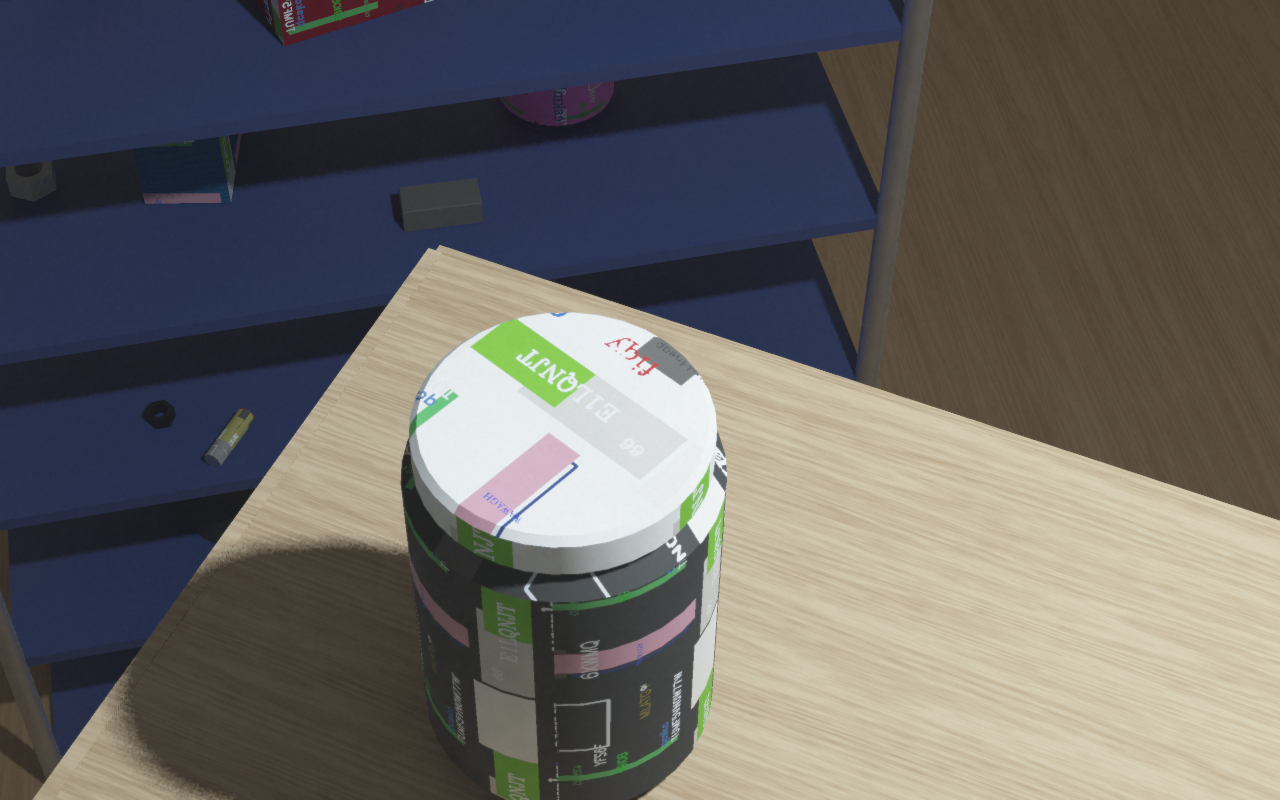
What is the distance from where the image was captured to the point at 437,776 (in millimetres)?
612

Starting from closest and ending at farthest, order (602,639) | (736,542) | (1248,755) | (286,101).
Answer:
(602,639), (1248,755), (736,542), (286,101)

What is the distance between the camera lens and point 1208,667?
0.640 m

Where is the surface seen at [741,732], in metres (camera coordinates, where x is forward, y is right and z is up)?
(0.623, 0.030, -0.098)

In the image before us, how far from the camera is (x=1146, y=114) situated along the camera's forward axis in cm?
238.5

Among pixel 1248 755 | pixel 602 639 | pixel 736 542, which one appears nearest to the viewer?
pixel 602 639

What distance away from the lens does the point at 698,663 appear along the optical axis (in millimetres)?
580

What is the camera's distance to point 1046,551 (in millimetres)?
668

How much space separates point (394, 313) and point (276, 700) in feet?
0.522

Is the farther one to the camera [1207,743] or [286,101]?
[286,101]

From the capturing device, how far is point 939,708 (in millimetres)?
630

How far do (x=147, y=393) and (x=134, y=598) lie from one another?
18.8 cm

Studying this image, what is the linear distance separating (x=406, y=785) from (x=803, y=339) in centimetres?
108.7

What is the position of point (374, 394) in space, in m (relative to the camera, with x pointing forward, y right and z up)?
(0.708, -0.089, 0.002)

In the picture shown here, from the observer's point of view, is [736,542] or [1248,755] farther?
[736,542]

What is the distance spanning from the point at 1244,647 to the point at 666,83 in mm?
1023

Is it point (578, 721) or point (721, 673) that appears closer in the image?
point (578, 721)

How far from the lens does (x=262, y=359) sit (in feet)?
5.405

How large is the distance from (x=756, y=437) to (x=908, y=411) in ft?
0.172

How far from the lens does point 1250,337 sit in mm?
2162

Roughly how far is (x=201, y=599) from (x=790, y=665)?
0.182 m

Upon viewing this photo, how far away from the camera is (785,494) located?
2.238 feet

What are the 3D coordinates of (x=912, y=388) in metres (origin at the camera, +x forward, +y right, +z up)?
(2.111, 0.272, 0.011)
